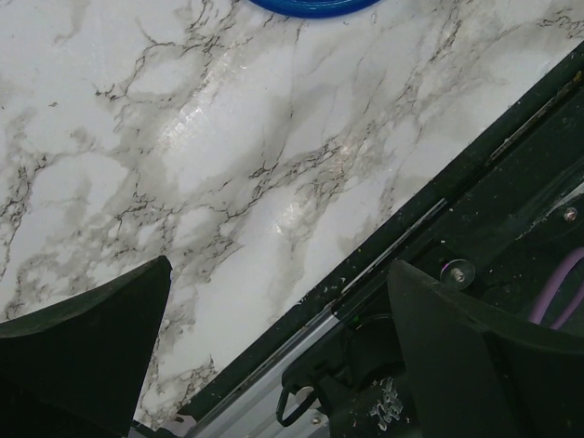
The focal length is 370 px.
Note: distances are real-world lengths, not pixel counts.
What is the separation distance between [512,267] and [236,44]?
11.13 inches

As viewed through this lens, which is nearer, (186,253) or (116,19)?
(116,19)

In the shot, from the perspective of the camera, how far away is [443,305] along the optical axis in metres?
0.096

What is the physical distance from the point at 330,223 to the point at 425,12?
0.525ft

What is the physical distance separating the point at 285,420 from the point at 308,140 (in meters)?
0.245

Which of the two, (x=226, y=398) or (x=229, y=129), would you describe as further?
(x=226, y=398)

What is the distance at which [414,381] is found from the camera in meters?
0.118

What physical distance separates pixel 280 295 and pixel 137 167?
15.5 cm

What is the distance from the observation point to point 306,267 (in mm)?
306

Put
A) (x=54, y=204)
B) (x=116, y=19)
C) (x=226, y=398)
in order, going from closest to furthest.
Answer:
(x=116, y=19)
(x=54, y=204)
(x=226, y=398)

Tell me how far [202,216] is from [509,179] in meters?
0.243

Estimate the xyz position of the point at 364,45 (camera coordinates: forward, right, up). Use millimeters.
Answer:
(245, 49, 117)

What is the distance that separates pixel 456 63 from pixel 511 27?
1.62 inches

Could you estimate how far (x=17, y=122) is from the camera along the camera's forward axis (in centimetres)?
25.9

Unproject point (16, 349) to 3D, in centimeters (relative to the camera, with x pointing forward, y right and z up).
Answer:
(6.9, -5.3, -2.5)

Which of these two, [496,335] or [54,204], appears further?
[54,204]

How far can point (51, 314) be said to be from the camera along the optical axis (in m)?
0.089

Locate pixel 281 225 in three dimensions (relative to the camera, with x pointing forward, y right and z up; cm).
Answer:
(29.2, -0.9, -0.5)

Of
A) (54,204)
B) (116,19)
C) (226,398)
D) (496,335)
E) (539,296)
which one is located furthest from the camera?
(226,398)

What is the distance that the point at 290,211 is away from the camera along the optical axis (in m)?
0.288

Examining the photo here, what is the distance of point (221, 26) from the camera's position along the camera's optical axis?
0.240 metres

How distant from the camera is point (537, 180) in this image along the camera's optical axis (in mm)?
283

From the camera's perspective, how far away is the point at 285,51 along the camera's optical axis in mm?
246
